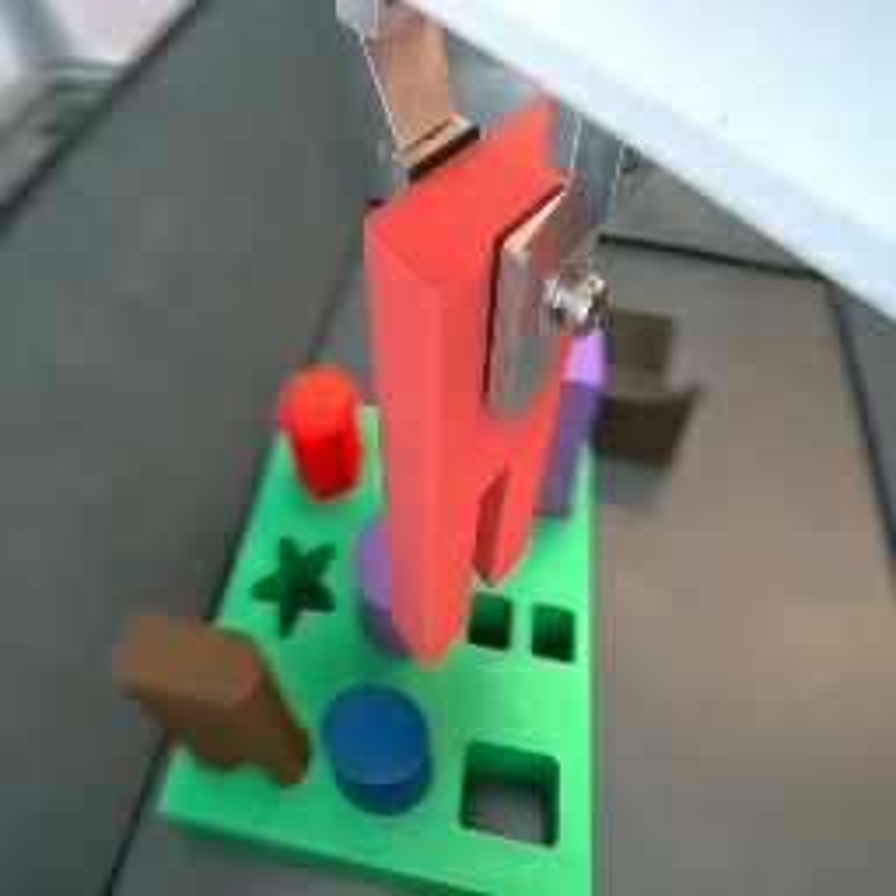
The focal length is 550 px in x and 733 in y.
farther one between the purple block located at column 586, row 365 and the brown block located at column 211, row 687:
purple block
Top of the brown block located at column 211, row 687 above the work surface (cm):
15.1
